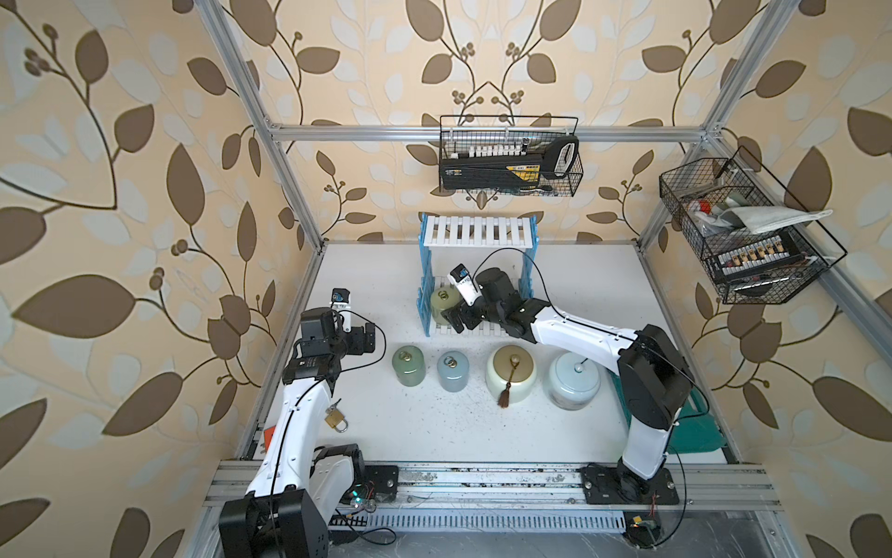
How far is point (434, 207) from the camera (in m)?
1.14
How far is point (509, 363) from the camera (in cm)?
82.0
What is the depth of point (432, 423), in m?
0.84
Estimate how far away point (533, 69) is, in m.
0.82
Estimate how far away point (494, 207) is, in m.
1.14
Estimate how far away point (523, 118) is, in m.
0.91
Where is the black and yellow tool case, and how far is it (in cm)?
(558, 161), 88.4 cm
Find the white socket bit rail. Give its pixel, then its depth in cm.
(475, 152), 84.5 cm
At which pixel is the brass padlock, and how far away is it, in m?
(336, 415), 0.851 m
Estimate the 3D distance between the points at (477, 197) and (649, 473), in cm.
84.3
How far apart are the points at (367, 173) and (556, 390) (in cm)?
81.2
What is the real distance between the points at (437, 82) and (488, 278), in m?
0.52
